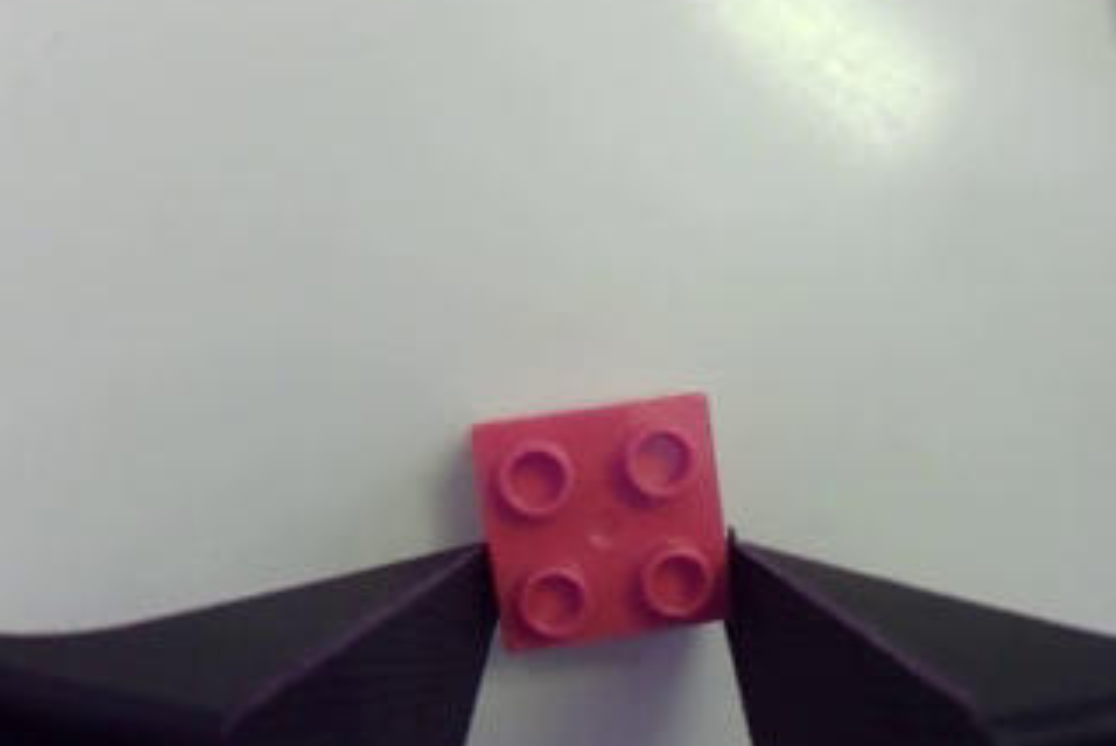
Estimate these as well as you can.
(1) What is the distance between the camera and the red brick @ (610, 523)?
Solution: 9.7 cm
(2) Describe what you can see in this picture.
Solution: A red toy brick with four round studs sits between two dark gripper fingers above a plain, pale surface with a bright patch of reflected light.
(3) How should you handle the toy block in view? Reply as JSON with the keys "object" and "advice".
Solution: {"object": "toy block", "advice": "Grip it by two opposite sides with steady, moderate pressure, and keep it level when lifting."}
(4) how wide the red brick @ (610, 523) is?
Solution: 3.0 cm
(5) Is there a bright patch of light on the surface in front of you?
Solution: Yes, there is.
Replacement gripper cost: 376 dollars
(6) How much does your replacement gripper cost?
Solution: The replacement gripper costs 376 dollars.
